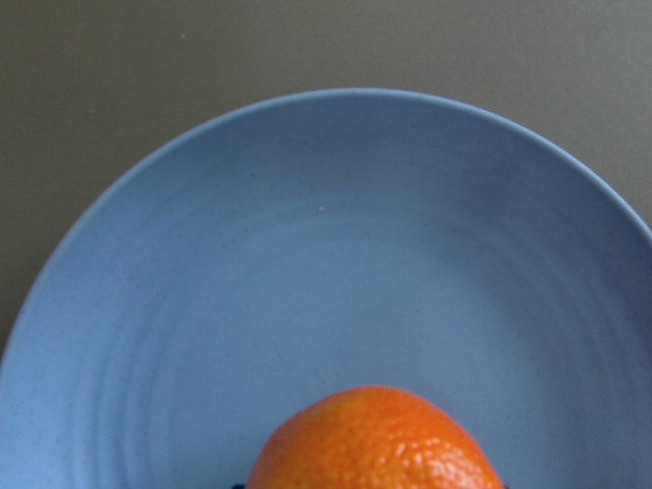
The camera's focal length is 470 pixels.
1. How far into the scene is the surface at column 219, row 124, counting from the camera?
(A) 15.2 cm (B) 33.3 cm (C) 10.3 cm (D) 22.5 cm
A
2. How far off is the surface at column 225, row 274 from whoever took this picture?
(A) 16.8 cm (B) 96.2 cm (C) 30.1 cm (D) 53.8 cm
A
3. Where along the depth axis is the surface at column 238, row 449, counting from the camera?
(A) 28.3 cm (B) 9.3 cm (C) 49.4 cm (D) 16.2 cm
D
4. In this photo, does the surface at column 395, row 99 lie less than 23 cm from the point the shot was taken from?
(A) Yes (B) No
A
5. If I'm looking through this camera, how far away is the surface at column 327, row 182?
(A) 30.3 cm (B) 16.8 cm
B
